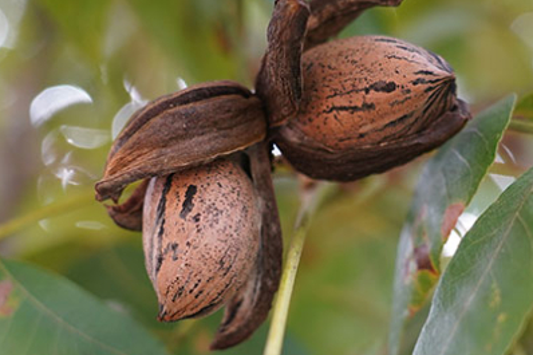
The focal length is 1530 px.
Tell me how far into the scene the pecan at column 351, row 89 sits, measured from the camera. (Unit: cm) about 32.2 centimetres
Tell me how far into the scene the pecan cluster sits, measured from the camera. (Unit: cm) about 32.1 centimetres
Tell me how far into the scene the point at column 500, row 276 sits, measured from the camera. (Unit: cm) about 28.0 centimetres
Tell me how far into the scene the green leaf at column 494, row 288 sits, measured from the camera. (Unit: cm) about 27.8 centimetres
Tell me how far into the scene the pecan shell at column 200, row 237 sits, measured from the camera. (Unit: cm) about 30.5 centimetres
Tell me how far into the scene the point at column 213, row 215 sits, measured from the camera. (Unit: cm) about 30.8 centimetres
